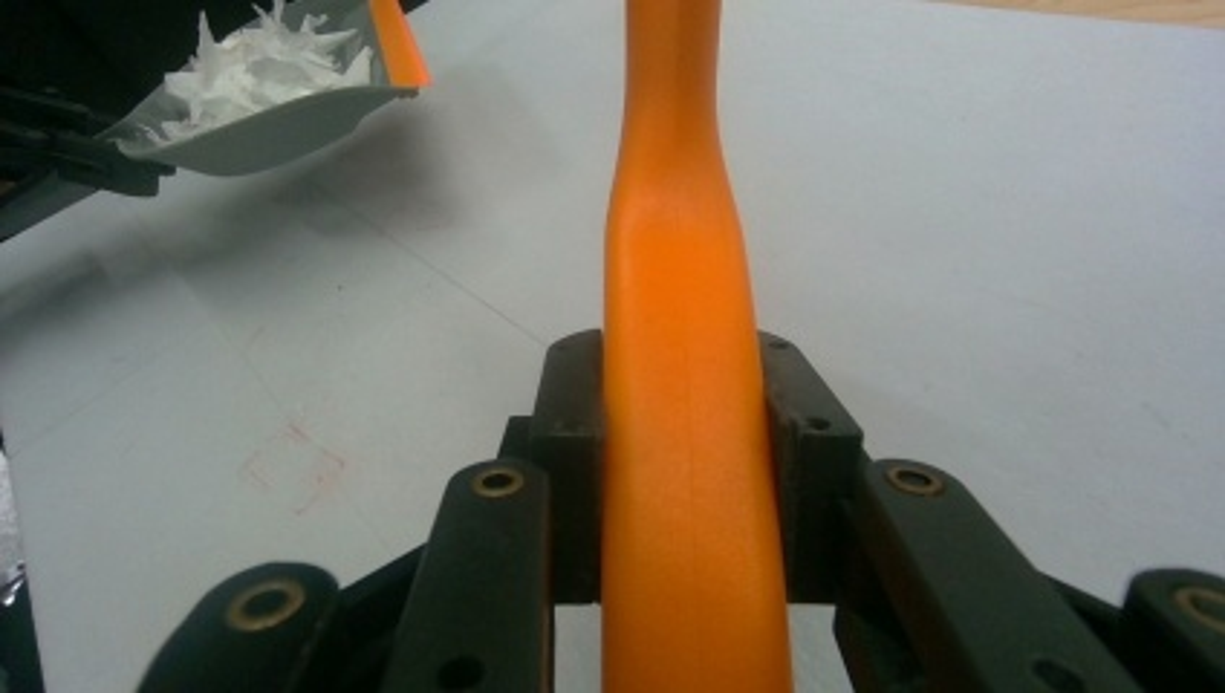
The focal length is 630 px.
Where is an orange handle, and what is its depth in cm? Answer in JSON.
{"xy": [691, 590], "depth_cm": 7.3}
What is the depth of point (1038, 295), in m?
0.208
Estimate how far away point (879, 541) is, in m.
0.066
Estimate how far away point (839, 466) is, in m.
0.076
